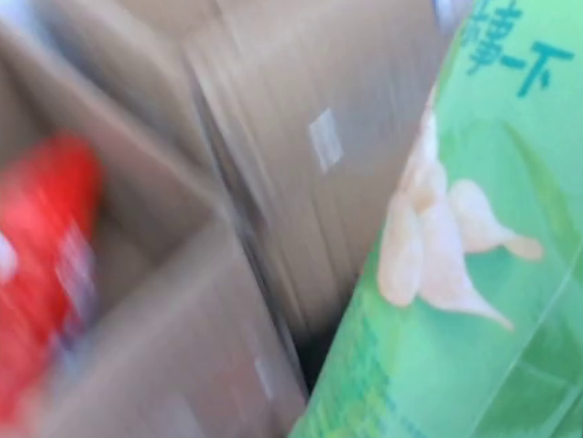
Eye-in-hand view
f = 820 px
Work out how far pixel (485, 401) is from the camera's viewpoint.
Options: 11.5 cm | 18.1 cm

11.5 cm

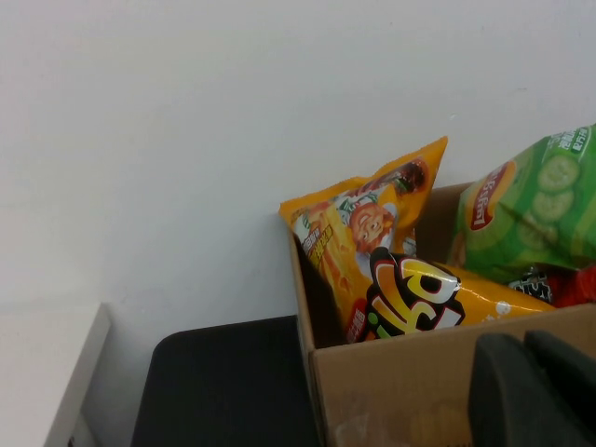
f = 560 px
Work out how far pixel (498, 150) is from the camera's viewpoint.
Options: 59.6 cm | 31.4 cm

59.6 cm

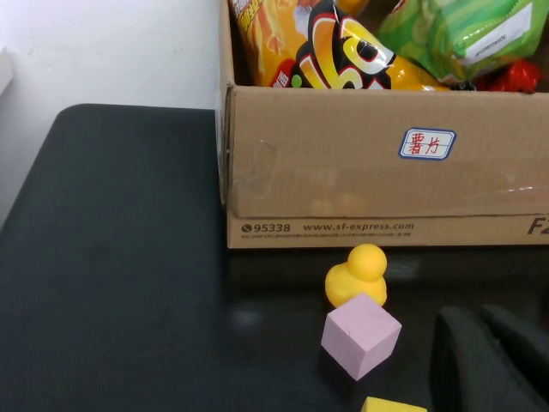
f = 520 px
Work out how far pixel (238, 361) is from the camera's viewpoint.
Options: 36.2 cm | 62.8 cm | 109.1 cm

36.2 cm

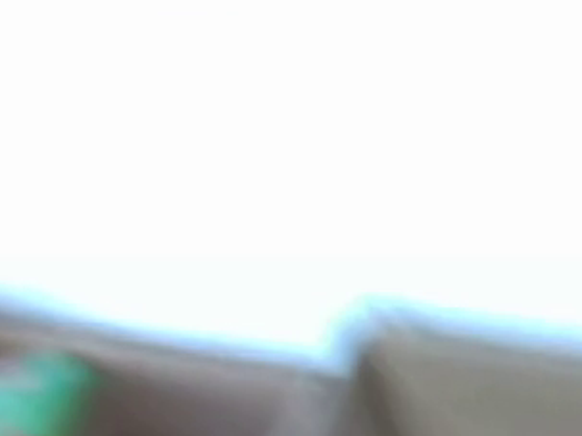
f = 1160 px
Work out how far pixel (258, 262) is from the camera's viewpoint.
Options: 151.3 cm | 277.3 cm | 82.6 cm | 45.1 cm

45.1 cm

